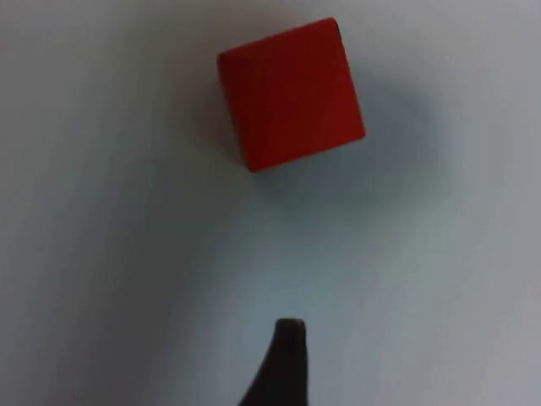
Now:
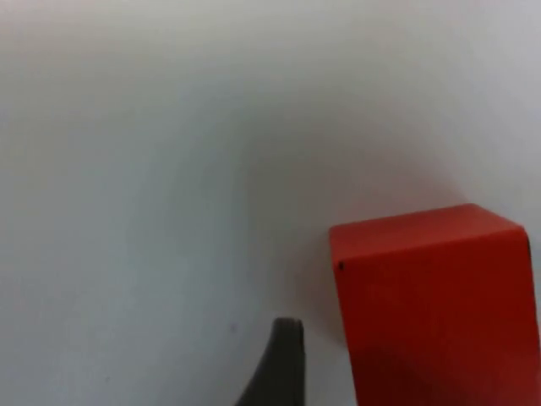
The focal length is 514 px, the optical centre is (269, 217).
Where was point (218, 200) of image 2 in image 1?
[136, 65]
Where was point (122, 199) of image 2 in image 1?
[59, 73]
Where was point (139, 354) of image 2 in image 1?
[90, 198]
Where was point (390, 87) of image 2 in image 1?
out of view
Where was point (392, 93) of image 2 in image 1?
out of view
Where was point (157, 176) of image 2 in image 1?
[86, 51]
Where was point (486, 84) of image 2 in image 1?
out of view
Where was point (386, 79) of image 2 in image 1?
out of view
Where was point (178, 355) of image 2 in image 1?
[122, 193]
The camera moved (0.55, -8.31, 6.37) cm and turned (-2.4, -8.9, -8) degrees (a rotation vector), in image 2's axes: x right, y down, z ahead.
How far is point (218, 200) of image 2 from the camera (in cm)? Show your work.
Same point in image 1: (136, 65)
Lens distortion: small
With the camera's turn undone = (136, 65) rotated by (2.4, 8.9, 8) degrees = (241, 34)
Parallax in y = 34 - 200 = -166 px
Pixels from centre = 34 - 217 = -183 px
Depth = (focal length × move down - pixels from centre × move ahead) / parallax = (514 × (-8.31) - (-183) × 6.37) / (-166) = (-4271.34 - (-1165.71)) / (-166) = -3105.63 / (-166) = 18.7 cm
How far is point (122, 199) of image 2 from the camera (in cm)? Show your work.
Same point in image 1: (59, 73)
Lens distortion: small
With the camera's turn undone = (59, 73) rotated by (2.4, 8.9, 8) degrees = (167, 35)
Parallax in y = 35 - 199 = -164 px
Pixels from centre = 35 - 217 = -182 px
Depth = (focal length × move down - pixels from centre × move ahead) / parallax = (514 × (-8.31) - (-182) × 6.37) / (-164) = (-4271.34 - (-1159.34)) / (-164) = -3112 / (-164) = 19.0 cm
